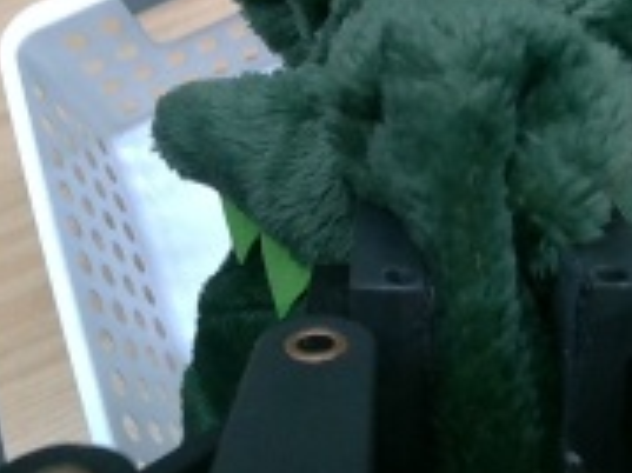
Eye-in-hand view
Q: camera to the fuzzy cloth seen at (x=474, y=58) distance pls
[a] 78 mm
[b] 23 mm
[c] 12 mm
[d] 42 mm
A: a
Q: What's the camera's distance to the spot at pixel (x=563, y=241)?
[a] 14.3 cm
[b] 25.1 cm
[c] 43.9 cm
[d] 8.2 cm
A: d
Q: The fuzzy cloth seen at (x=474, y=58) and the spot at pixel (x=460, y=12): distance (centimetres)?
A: 0.7 cm
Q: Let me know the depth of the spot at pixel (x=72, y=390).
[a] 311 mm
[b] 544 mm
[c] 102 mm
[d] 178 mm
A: a
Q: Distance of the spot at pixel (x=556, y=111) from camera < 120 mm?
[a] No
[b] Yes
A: b
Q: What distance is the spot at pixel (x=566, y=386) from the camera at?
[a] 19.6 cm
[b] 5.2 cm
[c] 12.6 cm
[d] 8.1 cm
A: d
